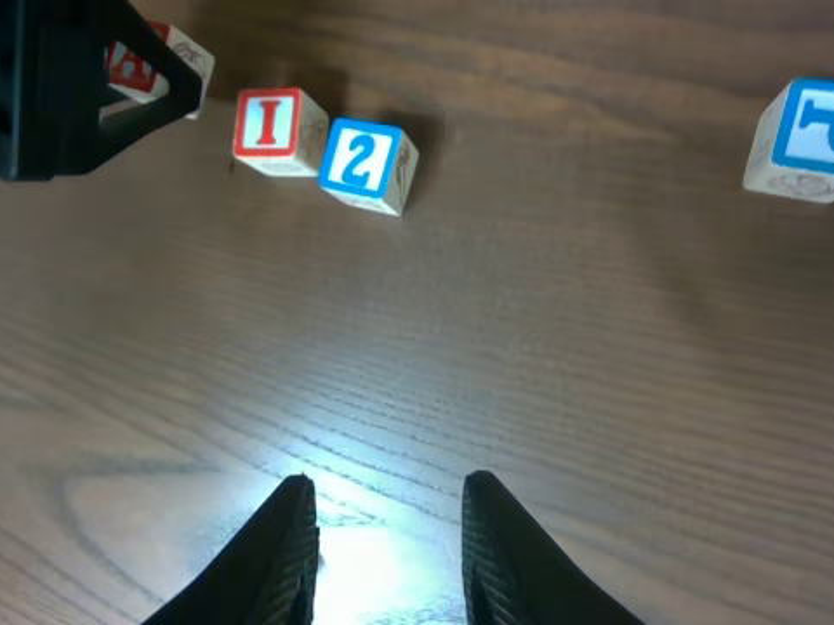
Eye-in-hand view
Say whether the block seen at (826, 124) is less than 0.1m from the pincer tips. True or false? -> false
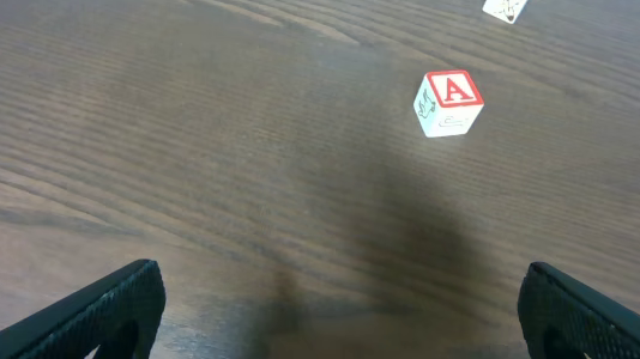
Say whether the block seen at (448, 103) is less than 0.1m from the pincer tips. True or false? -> false
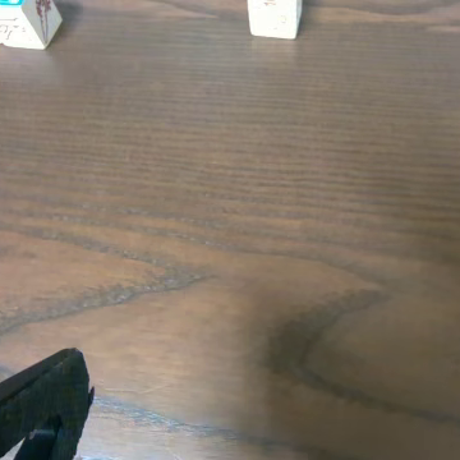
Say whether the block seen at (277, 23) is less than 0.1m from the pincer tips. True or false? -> false
